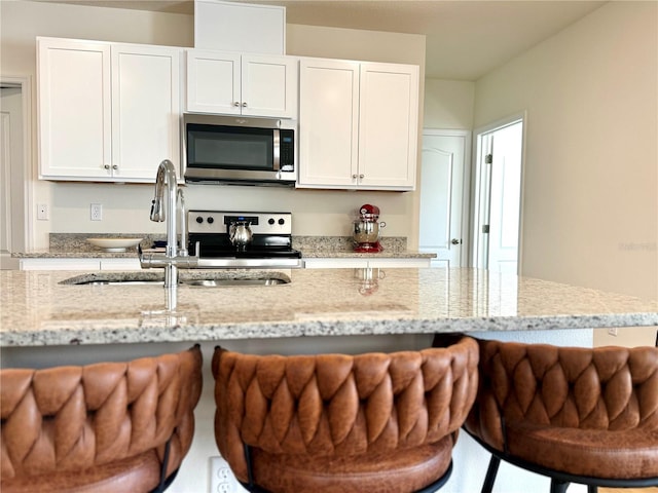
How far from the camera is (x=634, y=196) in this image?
2.79 m

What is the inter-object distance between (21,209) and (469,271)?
3.18 metres

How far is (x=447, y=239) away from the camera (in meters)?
4.84

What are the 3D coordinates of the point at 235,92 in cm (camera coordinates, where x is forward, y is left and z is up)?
(299, 63, 104)

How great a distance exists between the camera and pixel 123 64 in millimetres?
2889

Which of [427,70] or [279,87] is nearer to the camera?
[279,87]

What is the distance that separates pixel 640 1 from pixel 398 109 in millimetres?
1594

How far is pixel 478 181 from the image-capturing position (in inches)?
185

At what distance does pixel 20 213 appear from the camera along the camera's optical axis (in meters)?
3.23

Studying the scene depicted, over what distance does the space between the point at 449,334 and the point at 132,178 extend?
2595 mm

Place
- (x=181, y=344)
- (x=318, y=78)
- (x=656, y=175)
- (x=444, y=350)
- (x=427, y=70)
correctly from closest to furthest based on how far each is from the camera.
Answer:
(x=444, y=350) < (x=181, y=344) < (x=656, y=175) < (x=318, y=78) < (x=427, y=70)

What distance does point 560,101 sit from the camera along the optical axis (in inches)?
137

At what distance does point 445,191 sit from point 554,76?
62.7 inches

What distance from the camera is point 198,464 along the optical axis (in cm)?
119

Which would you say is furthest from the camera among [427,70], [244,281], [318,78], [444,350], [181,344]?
[427,70]

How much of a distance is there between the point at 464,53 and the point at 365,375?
12.9ft

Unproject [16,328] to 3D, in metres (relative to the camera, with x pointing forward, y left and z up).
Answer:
(0.78, 0.55, -0.14)

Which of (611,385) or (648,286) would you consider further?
(648,286)

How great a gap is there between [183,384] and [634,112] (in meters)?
3.17

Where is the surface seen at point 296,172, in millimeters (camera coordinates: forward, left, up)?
(3148, 231, 531)

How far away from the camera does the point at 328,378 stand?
0.73 m

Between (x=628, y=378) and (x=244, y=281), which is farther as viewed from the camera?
(x=244, y=281)

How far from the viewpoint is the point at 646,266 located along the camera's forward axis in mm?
2688
